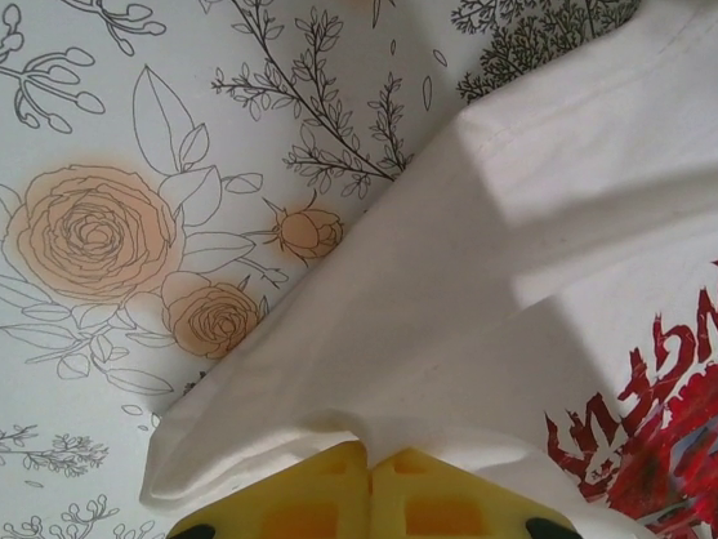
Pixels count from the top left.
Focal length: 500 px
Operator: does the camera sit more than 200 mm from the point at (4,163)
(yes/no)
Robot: No.
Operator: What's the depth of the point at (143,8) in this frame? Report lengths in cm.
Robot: Its depth is about 11 cm.
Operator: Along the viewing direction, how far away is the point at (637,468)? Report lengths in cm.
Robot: Somewhere near 29 cm.
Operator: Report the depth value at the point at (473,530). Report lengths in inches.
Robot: Approximately 3 in.
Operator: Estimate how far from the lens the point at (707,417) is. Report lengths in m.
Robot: 0.29 m, roughly.
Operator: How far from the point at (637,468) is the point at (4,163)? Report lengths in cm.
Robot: I get 34 cm.
